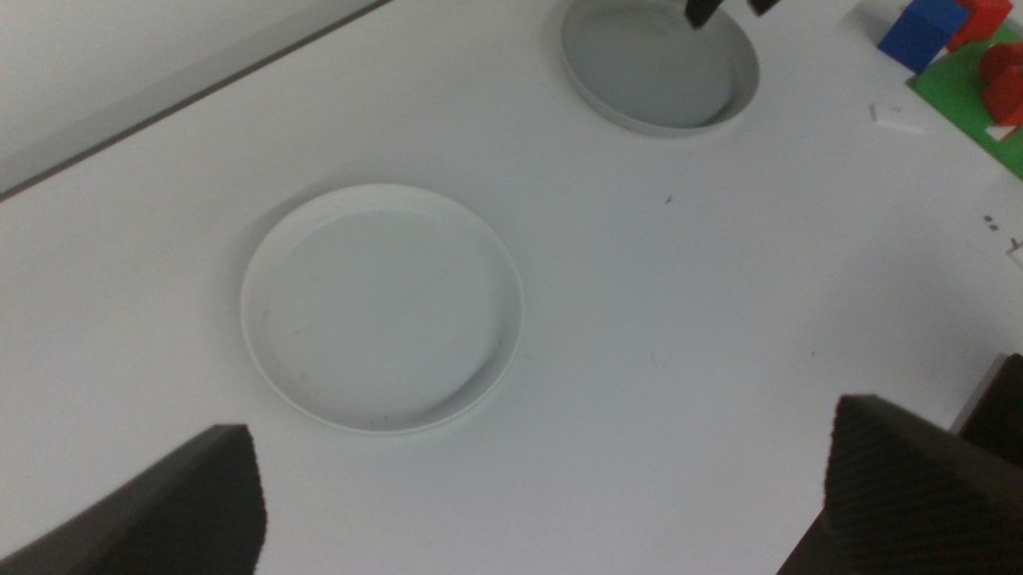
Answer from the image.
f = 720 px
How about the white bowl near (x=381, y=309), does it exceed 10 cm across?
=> yes
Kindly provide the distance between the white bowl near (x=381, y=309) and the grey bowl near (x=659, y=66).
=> About 35.8 cm, straight-line.
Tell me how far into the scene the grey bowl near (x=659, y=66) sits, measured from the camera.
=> Its depth is about 67.2 cm.
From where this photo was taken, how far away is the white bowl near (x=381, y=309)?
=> The camera is 50.5 cm from the white bowl near (x=381, y=309).
